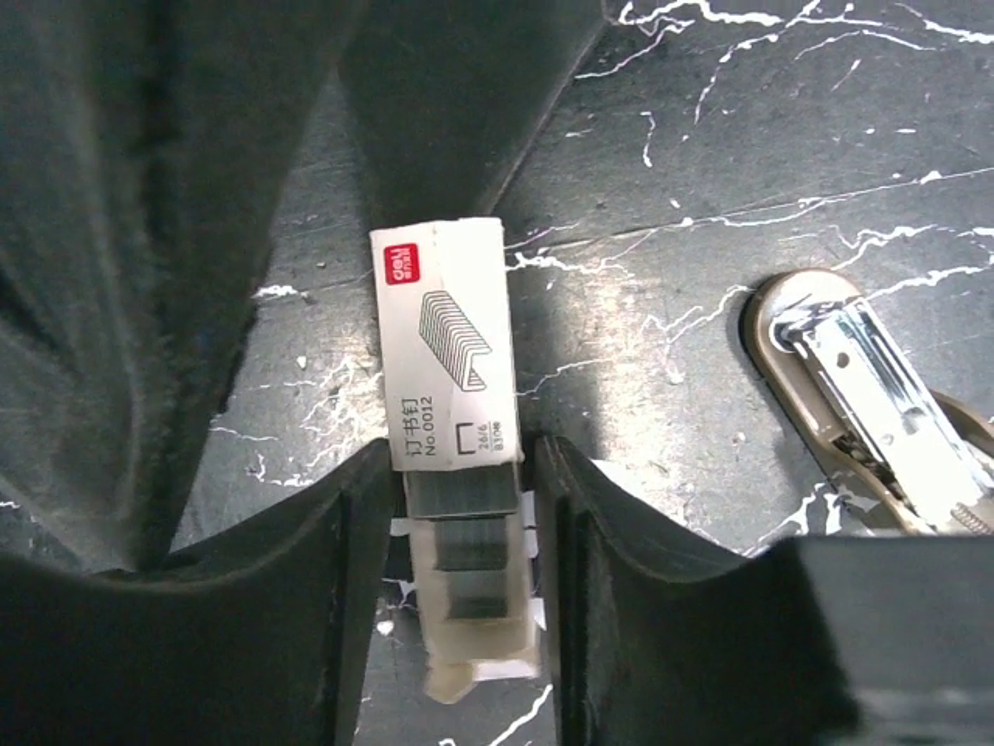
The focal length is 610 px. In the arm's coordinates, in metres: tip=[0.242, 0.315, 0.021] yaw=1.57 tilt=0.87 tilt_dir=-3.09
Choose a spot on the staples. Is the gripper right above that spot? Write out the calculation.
Staples: at (438, 344)
Where the gripper would land: (465, 447)
Gap right in the image ≈ -0.005 m
Gap up in the image ≈ 0.025 m
Image right, in the arm's axes = (cos(yaw), sin(yaw)) = (cos(1.57), sin(1.57)) = (0.001, 1.000)
Image up, in the arm's axes = (-sin(yaw), cos(yaw)) = (-1.000, 0.001)
Move = gap right * image right + gap up * image up = -0.005 * (0.001, 1.000) + 0.025 * (-1.000, 0.001) = (-0.025, -0.005) m
Target = tip + move = (0.242, 0.315) + (-0.025, -0.005) = (0.217, 0.310) m
Length of the move = sqrt((-0.025)^2 + (-0.005)^2) = 0.025 m
Lined up (within 0.02 m)? 0.025 >= 0.02, so no
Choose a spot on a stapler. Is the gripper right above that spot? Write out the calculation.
Stapler: at (870, 411)
Where the gripper would land: (465, 447)
Gap right in the image ≈ 0.089 m
Gap up in the image ≈ 0.010 m
Image right, in the arm's axes = (cos(yaw), sin(yaw)) = (cos(1.57), sin(1.57)) = (0.001, 1.000)
Image up, in the arm's axes = (-sin(yaw), cos(yaw)) = (-1.000, 0.001)
Move = gap right * image right + gap up * image up = 0.089 * (0.001, 1.000) + 0.010 * (-1.000, 0.001) = (-0.010, 0.089) m
Target = tip + move = (0.242, 0.315) + (-0.010, 0.089) = (0.232, 0.404) m
Length of the move = sqrt((-0.010)^2 + 0.089^2) = 0.090 m
Lined up (within 0.02 m)? 0.090 >= 0.02, so no
